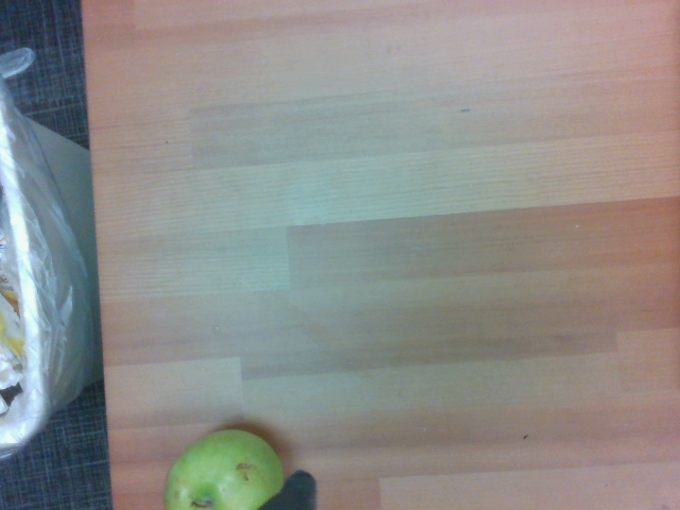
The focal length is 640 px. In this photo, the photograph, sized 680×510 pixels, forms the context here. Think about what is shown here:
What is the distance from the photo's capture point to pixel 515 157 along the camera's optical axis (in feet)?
1.453

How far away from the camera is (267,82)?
45.1 centimetres

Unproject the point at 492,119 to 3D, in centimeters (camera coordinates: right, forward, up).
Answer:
(10.4, 44.5, 8.9)

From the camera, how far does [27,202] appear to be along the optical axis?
17.71 inches

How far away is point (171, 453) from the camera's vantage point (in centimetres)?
44.3

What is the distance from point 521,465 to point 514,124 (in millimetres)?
231

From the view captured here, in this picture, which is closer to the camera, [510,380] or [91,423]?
[510,380]

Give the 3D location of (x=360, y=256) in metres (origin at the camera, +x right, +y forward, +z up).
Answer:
(0.013, 0.444, -0.005)

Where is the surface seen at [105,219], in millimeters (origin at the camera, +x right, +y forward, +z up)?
(-164, 452, 21)

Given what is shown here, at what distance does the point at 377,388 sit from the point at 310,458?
6.6cm

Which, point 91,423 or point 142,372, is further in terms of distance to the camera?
point 91,423

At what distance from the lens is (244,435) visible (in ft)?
1.377

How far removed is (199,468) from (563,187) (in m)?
0.298

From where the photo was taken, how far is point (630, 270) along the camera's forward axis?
1.434 feet

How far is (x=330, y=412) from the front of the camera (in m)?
0.441

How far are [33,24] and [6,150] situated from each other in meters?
0.739

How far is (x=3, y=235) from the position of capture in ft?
1.497

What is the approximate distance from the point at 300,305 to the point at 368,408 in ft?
0.276

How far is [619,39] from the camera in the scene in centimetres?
44.4

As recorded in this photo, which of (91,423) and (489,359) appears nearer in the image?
(489,359)

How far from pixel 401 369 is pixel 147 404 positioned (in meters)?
0.176
